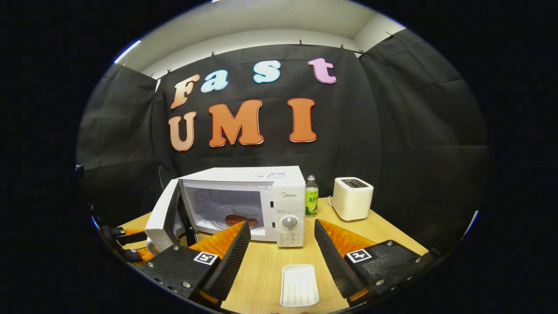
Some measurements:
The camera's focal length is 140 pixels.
> how far away is point column 359, row 149 from the camera in this shot
In inches, please.
29.4
> What's the range from the camera to point column 380, row 202? In inches, please.
27.0
> Using depth, how far is point column 169, row 154 from point column 380, row 202? In inches, please.
58.5
> Could you estimate how far point column 263, row 57 is from the camera? In inches, please.
28.4
> what depth is point column 386, row 200 at
In inches, please.
25.2
> From the camera, how far is point column 169, row 154? In inches, please.
29.7
